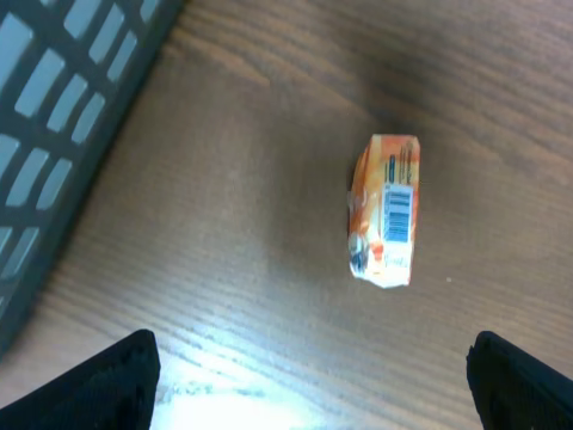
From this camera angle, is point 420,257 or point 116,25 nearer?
point 116,25

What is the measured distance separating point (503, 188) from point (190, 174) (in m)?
0.203

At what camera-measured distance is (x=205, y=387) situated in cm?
23.8

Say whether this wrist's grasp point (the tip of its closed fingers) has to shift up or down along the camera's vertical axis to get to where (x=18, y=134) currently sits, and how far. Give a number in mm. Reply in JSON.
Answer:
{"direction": "up", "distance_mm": 65}

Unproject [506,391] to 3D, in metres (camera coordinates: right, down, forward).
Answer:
(0.045, 0.036, 0.076)

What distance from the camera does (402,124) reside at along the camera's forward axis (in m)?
0.251

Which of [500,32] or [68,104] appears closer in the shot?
[68,104]

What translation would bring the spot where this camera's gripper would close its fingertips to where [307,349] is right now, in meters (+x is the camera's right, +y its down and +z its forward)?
(0.008, 0.049, 0.144)

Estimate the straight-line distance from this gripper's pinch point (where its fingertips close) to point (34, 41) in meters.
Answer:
0.142

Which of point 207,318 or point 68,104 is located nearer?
point 68,104

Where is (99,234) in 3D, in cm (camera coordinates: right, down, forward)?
(-11.6, 1.2, 24.8)

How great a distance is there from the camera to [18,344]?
0.796 feet

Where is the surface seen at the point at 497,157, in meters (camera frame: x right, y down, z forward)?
(0.140, -0.038, 0.248)

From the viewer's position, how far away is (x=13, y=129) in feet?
0.499

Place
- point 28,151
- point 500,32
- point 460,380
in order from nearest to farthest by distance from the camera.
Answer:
point 28,151, point 460,380, point 500,32

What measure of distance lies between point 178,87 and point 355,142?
12.0cm

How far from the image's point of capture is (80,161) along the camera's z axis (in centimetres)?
21.4

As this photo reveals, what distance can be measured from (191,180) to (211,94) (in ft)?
0.190

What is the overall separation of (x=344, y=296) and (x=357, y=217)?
0.060m

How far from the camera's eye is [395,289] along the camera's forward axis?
241 mm

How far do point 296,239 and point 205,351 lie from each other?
8.8 cm

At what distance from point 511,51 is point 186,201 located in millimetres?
240

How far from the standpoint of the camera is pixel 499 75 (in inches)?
9.98

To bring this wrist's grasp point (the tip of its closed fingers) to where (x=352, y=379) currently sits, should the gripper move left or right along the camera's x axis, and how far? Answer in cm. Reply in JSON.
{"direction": "right", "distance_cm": 3.6}

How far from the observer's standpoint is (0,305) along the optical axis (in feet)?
0.652

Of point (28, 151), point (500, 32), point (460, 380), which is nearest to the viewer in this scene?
point (28, 151)

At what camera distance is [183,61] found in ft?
0.846
